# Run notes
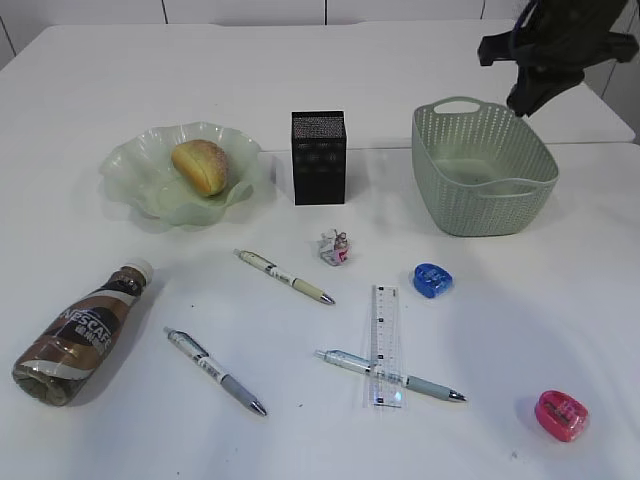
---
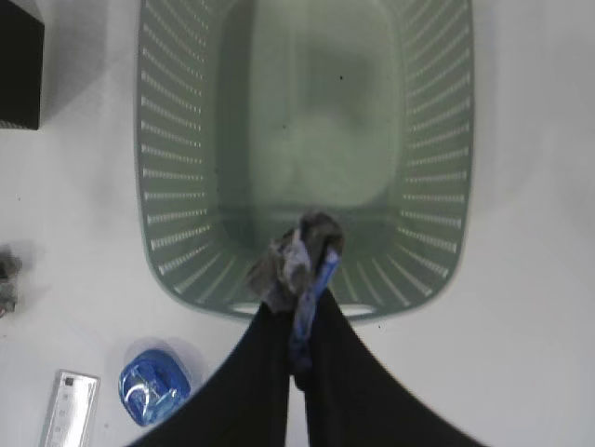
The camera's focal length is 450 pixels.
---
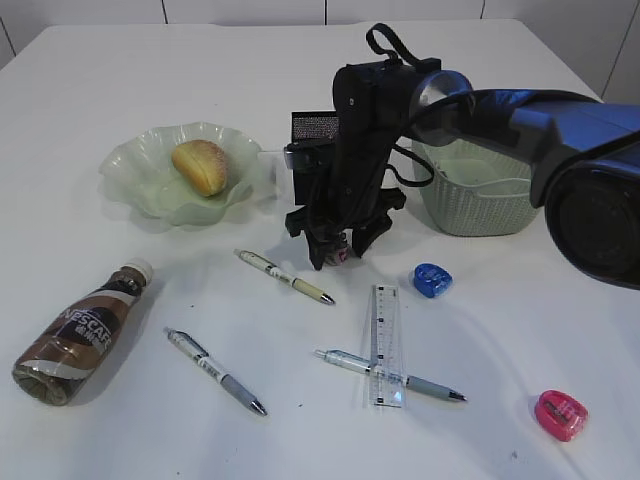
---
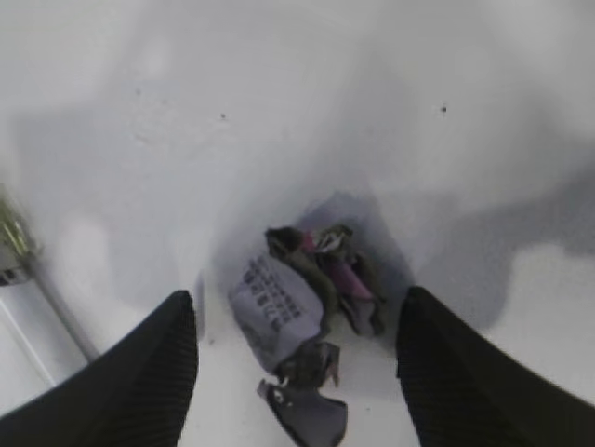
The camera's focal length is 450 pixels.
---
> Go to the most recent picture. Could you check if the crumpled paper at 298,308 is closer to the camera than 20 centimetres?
yes
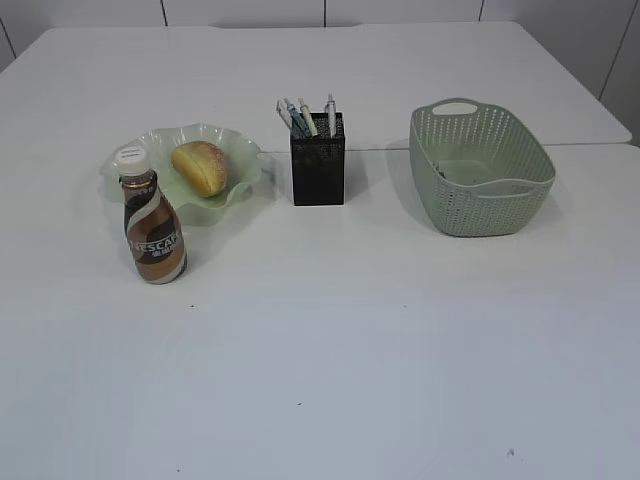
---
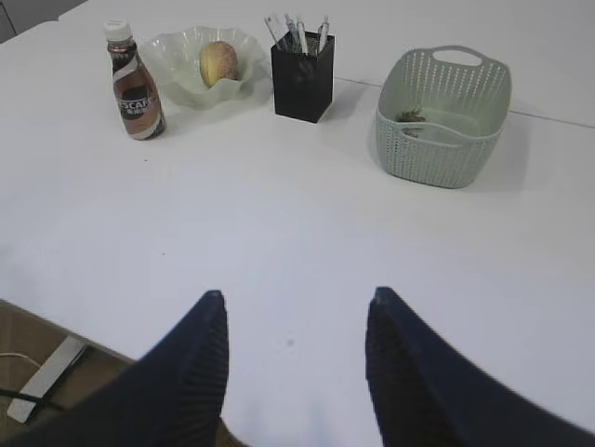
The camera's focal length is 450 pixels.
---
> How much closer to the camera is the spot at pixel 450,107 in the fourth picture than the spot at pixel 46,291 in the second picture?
19.4 centimetres
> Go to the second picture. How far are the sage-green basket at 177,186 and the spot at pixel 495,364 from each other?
23.0 centimetres
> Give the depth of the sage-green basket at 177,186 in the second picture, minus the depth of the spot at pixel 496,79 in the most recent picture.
-38.7 centimetres
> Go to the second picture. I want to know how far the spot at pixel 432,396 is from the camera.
29.7 centimetres
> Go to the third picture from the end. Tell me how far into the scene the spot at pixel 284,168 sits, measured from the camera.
11.5 centimetres
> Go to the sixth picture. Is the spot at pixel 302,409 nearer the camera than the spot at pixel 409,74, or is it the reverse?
the spot at pixel 302,409
